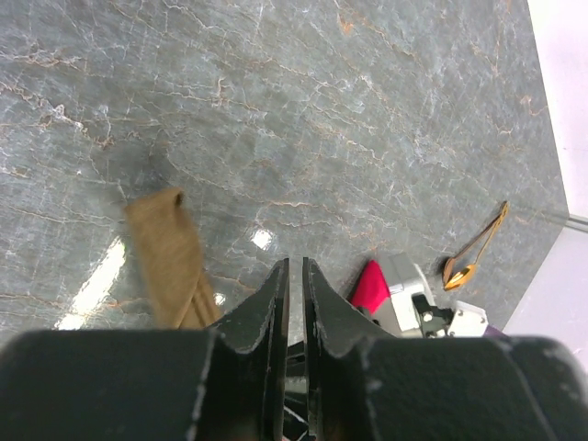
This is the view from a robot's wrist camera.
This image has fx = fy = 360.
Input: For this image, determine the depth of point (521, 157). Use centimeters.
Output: 63.0cm
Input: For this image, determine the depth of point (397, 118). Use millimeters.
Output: 412mm
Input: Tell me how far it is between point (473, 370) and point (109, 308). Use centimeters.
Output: 30.9cm
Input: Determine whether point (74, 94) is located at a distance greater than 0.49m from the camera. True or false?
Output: False
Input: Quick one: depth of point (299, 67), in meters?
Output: 0.317m
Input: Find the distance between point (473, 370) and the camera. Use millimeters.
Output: 32mm
